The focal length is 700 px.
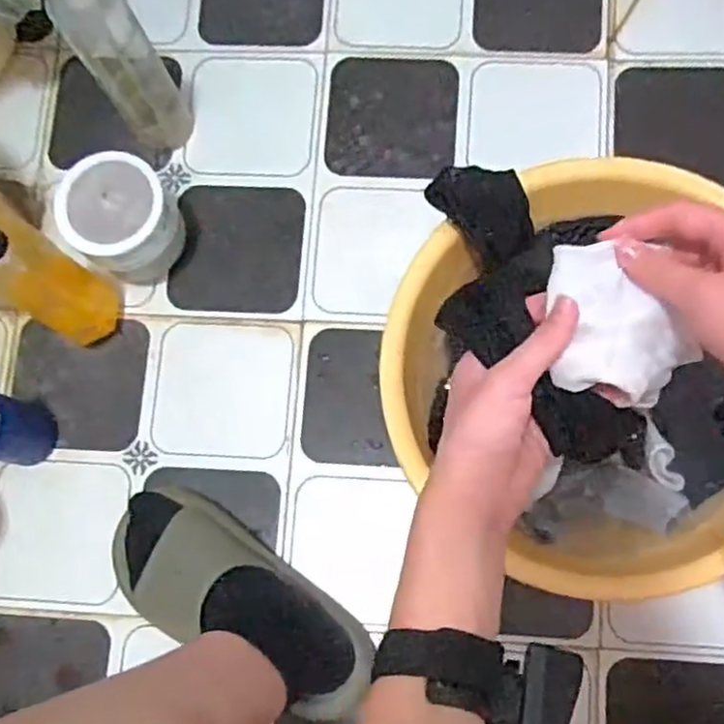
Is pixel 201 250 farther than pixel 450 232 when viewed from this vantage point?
Yes

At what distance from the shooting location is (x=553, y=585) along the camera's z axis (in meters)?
0.52

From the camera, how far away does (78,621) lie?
0.66m

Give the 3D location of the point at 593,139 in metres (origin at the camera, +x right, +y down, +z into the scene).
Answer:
(0.241, -0.227, 0.744)

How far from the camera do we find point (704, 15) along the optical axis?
768mm

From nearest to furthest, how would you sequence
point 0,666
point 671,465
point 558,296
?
point 558,296 → point 671,465 → point 0,666

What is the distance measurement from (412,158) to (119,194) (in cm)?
29.3

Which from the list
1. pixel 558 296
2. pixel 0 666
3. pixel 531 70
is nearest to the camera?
pixel 558 296

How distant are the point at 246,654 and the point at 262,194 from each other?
18.53 inches

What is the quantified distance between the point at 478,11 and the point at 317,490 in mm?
541

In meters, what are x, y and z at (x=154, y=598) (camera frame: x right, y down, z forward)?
(-0.178, 0.204, 0.597)

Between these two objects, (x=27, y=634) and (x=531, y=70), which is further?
(x=531, y=70)

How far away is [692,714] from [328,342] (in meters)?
0.48

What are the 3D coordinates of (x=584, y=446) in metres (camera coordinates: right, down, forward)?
(0.193, 0.074, 0.593)

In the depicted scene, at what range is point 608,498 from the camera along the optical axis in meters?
0.58

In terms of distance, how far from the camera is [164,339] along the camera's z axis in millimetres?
727

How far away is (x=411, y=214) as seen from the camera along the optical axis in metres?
0.74

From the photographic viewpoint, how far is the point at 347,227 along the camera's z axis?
74.2 cm

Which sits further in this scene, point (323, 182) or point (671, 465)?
point (323, 182)

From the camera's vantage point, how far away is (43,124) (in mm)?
826

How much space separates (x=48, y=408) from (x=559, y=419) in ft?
1.66

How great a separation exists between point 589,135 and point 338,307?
317 millimetres

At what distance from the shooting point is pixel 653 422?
0.58 meters
